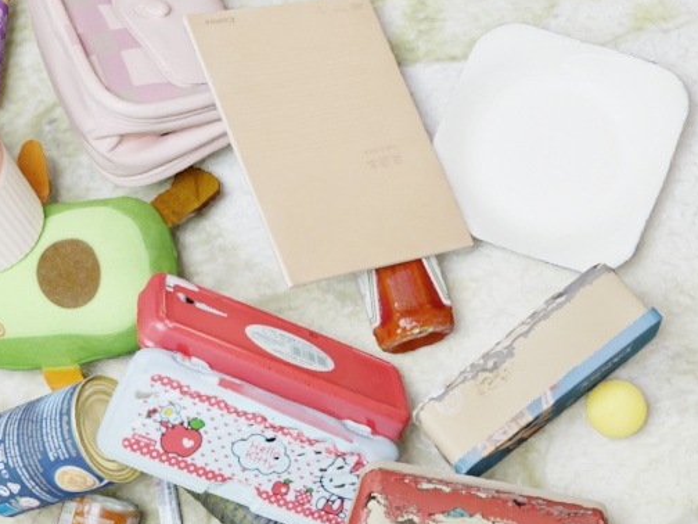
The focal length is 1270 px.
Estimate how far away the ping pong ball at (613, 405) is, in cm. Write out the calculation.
Endpoints: (585, 409), (648, 409)
Real span ≈ 4.4 cm
Apparent span = 648 − 585 = 63 px
Distance from the camera = focal length × real span / apparent span = 1270 × 4.4 / 63 = 88.7 cm
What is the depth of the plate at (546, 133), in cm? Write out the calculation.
Endpoints: (443, 115), (663, 188)
Real span ≈ 16.7 cm
Apparent span = √((663 − 443)² + (188 − 115)²) = 232 px
Distance from the camera = focal length × real span / apparent span = 1270 × 16.7 / 232 = 91.4 cm
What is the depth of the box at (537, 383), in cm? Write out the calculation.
Endpoints: (437, 449), (634, 293)
Real span ≈ 17.1 cm
Apparent span = √((634 − 437)² + (449 − 293)²) = 251 px
Distance from the camera = focal length × real span / apparent span = 1270 × 17.1 / 251 = 86.5 cm
